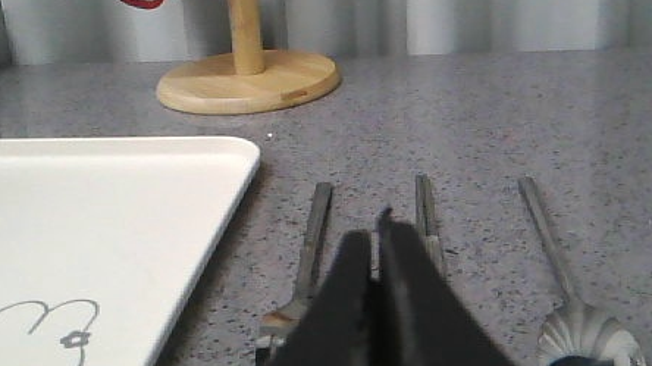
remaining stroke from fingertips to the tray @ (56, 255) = 0.20 metres
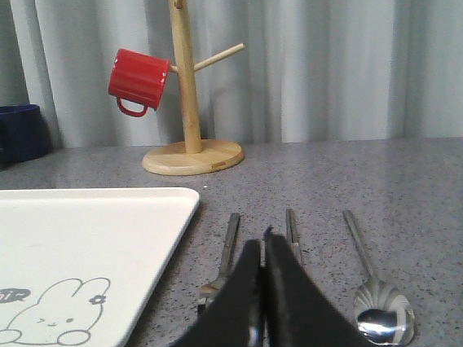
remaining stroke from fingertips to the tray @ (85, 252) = 0.20 metres
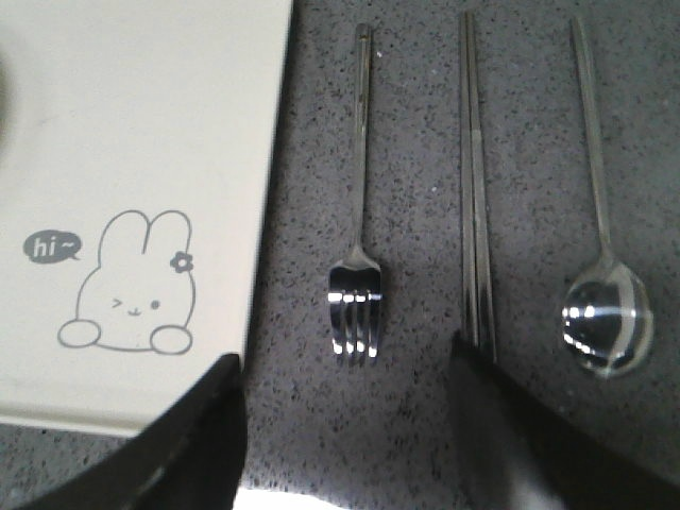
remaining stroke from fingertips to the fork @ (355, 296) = 0.11 metres
